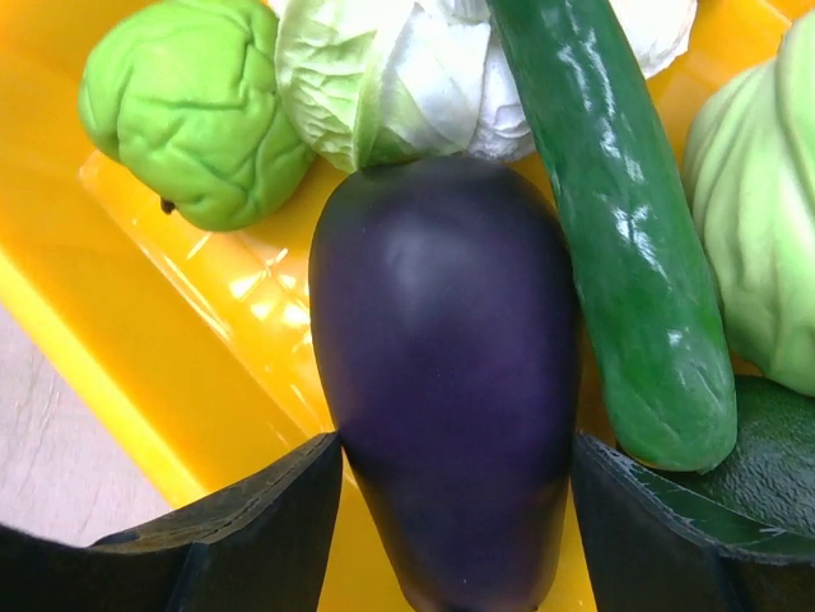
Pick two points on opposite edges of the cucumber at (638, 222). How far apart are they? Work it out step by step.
Real size ≈ 2.7 cm
Edges: (567, 244), (688, 208)
Apparent size = √((688 - 567)² + (244 - 208)²) = 126 px
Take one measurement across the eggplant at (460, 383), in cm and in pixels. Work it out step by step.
Real size ≈ 6.3 cm
Edges: (322, 383), (578, 383)
Apparent size = 578 - 322 = 256 px
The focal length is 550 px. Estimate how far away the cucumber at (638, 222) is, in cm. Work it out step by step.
Depth = focal length · real size / apparent size = 550 · 2.7 / 126 = 11.8 cm
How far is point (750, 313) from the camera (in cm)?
12.6
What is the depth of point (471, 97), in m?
0.130
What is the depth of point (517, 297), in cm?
12.4
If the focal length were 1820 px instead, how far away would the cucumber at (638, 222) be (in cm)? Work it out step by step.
Depth = focal length · real size / apparent size = 1820 · 2.7 / 126 = 39.0 cm
